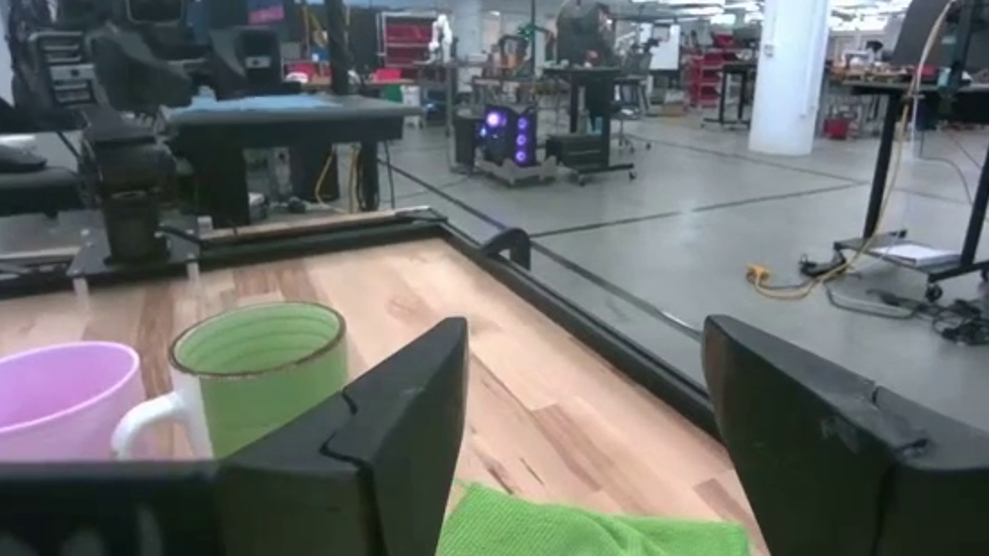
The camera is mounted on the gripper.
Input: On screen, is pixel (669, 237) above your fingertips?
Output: Yes.
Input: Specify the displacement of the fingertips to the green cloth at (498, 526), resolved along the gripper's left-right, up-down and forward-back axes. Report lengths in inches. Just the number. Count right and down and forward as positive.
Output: [-1.0, 6.0, 3.8]
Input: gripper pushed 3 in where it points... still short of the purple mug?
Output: Yes.
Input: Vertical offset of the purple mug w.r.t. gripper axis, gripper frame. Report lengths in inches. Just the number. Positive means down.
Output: 5.1
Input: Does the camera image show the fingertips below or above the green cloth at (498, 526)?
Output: Above.
